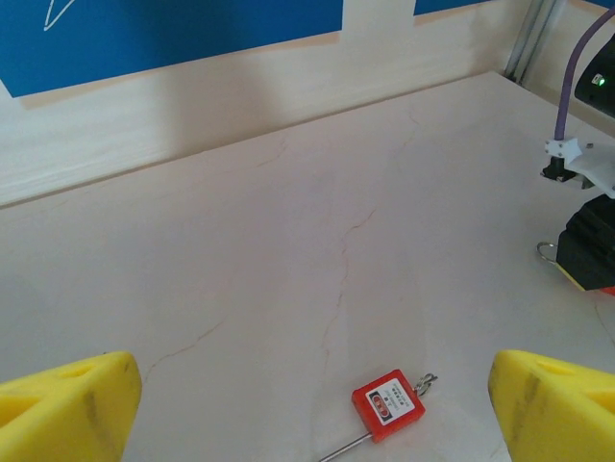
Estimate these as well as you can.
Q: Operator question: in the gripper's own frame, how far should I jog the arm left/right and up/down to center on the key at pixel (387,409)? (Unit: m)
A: right by 0.059 meters, down by 0.180 meters
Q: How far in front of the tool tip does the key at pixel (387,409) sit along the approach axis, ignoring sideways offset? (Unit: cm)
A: 13.5 centimeters
